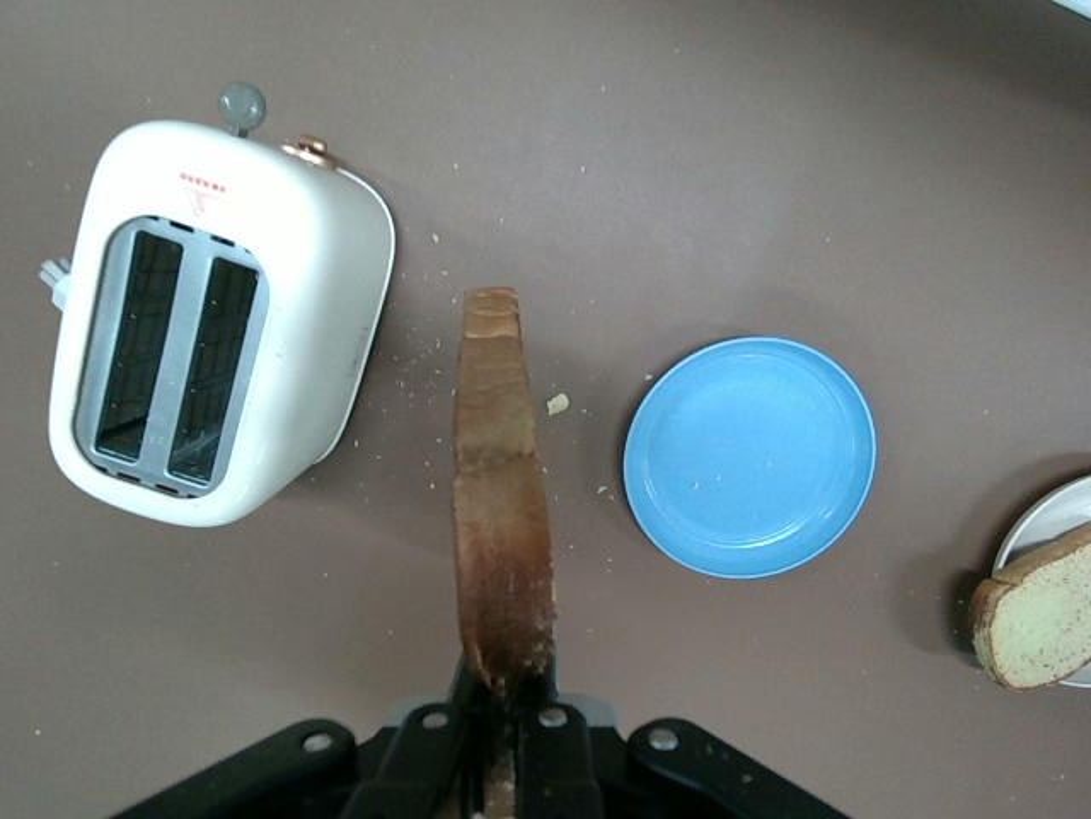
range to the tan top bread slice at [1032, 609] (centimetres) = 53.9
range to the blue plate at [752, 442] (centimetres) = 53.1
the blue plate at [752, 442] measured width (centimetres) = 19.9
